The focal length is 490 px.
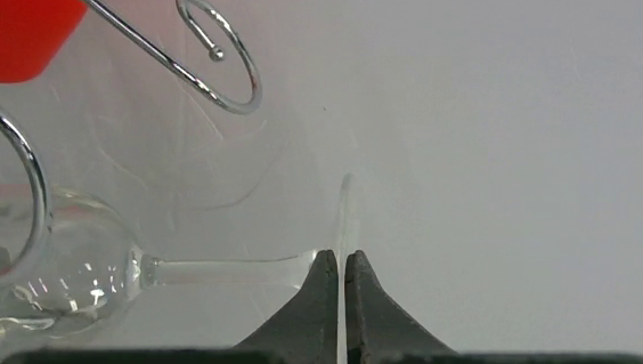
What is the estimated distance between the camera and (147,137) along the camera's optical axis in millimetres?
344

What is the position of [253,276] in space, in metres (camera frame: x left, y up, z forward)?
(0.046, -0.065, 0.339)

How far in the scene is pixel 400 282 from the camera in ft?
0.98

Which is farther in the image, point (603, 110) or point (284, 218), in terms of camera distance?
point (284, 218)

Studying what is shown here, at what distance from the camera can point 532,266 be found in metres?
0.27

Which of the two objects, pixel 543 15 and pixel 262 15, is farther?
pixel 262 15

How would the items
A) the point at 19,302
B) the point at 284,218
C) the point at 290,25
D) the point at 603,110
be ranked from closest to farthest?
1. the point at 19,302
2. the point at 603,110
3. the point at 290,25
4. the point at 284,218

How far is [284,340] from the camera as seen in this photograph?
0.263 ft

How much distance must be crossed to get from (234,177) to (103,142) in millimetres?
106

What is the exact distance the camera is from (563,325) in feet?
0.87

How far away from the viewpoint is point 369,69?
0.28m

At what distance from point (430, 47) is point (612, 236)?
5.43 inches

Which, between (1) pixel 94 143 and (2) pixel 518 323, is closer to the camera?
(2) pixel 518 323

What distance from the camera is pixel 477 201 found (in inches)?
10.63

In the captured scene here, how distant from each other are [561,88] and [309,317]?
0.679 feet

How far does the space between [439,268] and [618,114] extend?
125 millimetres

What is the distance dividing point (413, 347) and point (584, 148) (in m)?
0.21

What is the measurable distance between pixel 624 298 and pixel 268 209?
8.39 inches

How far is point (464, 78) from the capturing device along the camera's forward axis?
0.26 metres

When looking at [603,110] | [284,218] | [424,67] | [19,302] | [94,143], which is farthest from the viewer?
[94,143]

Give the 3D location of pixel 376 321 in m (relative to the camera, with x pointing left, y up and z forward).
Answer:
(-0.010, -0.025, 0.089)

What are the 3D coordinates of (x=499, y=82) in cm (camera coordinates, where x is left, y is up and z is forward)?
(-9.3, 5.1, 25.2)

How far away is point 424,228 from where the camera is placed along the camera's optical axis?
28.5cm
